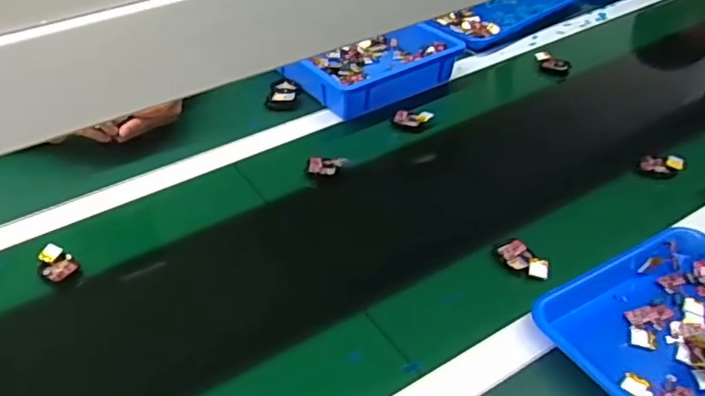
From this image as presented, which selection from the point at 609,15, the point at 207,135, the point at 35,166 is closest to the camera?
the point at 35,166

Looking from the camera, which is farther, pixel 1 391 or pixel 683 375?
pixel 1 391

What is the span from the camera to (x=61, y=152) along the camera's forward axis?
746mm

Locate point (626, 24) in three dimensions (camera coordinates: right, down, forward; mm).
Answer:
(844, -542, 1913)

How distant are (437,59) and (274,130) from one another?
28.1 cm

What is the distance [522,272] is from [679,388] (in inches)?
6.89

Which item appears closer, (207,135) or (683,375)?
(683,375)

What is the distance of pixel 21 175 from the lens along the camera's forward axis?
2.358 feet

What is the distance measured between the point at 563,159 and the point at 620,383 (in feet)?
1.390

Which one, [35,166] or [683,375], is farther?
[35,166]

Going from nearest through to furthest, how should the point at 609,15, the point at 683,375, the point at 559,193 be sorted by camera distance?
the point at 683,375
the point at 559,193
the point at 609,15

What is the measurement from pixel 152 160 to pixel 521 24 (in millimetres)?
745

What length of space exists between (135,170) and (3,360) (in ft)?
1.215

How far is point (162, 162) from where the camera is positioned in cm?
78.5

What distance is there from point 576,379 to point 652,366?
3.28 inches

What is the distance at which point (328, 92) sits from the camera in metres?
0.859

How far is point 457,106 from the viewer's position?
0.917m

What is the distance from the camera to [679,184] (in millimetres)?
787

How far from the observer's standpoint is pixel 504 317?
62.0cm

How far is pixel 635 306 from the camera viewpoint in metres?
0.611

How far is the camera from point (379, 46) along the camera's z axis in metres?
1.033

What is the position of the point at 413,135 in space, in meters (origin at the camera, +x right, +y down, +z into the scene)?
(0.086, -0.092, 0.859)

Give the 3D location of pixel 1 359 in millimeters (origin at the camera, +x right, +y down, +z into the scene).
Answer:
(-541, 248, 806)
